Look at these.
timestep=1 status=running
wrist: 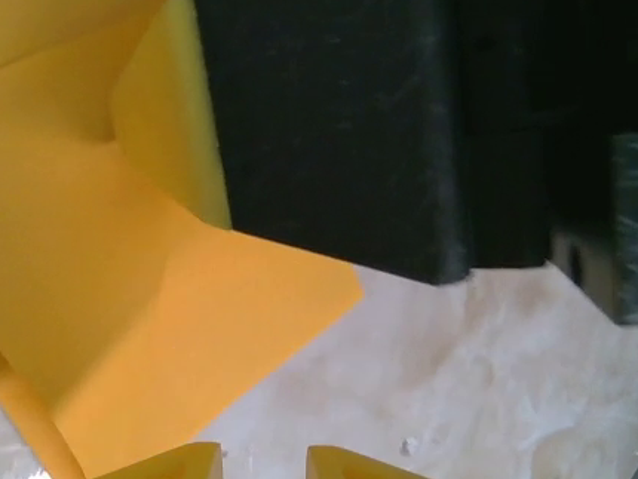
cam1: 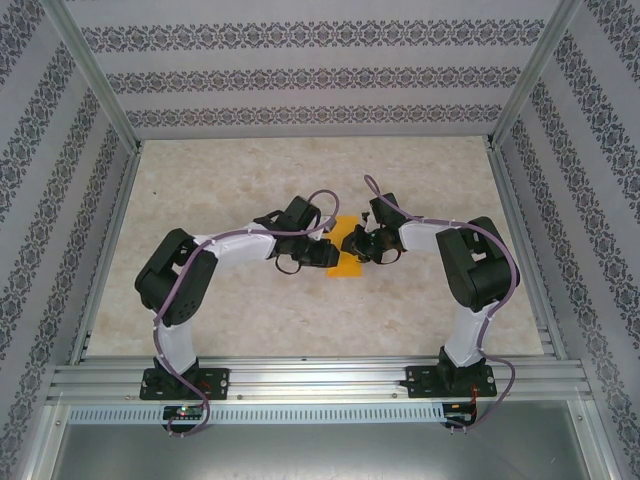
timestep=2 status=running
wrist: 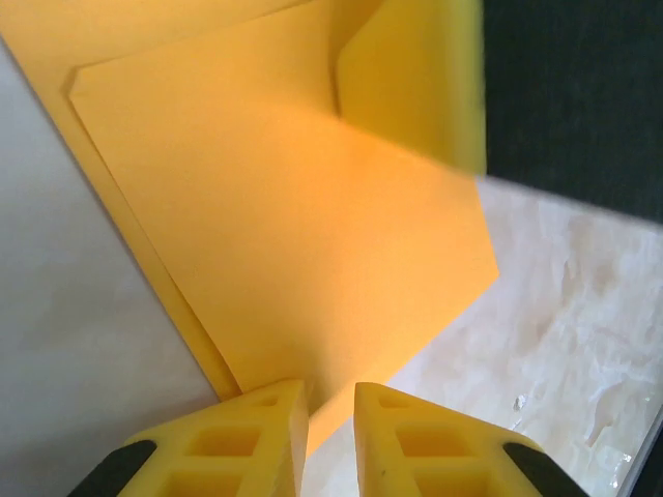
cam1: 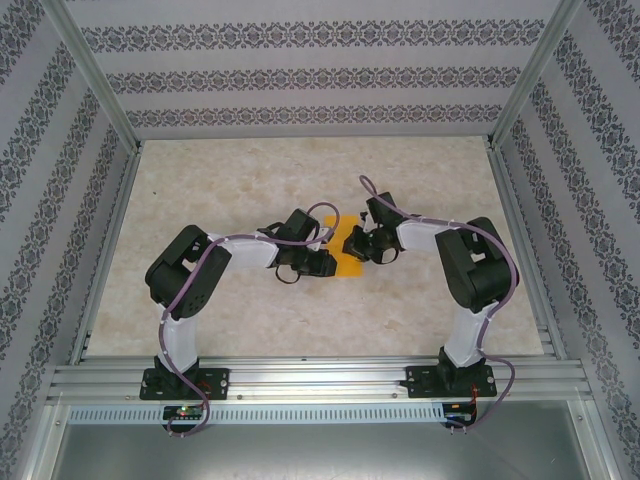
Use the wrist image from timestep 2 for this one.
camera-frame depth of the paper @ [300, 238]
90 millimeters
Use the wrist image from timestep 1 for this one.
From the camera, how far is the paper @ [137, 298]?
126 millimeters
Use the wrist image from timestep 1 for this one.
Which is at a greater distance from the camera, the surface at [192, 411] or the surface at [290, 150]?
the surface at [192, 411]
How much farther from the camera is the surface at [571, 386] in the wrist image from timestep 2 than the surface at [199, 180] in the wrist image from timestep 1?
106 millimeters
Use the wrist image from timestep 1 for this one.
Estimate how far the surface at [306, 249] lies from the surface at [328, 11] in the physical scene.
30 millimeters
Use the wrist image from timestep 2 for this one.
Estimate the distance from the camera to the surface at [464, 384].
135 millimeters
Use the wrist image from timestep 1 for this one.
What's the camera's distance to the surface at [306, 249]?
79 millimeters
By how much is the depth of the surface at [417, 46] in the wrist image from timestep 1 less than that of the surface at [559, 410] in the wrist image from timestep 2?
119 millimeters
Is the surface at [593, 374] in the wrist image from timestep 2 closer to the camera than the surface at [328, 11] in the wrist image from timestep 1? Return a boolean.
false
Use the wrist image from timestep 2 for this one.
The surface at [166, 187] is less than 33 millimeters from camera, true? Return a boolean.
false
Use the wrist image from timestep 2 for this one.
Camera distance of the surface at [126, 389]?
72 millimeters
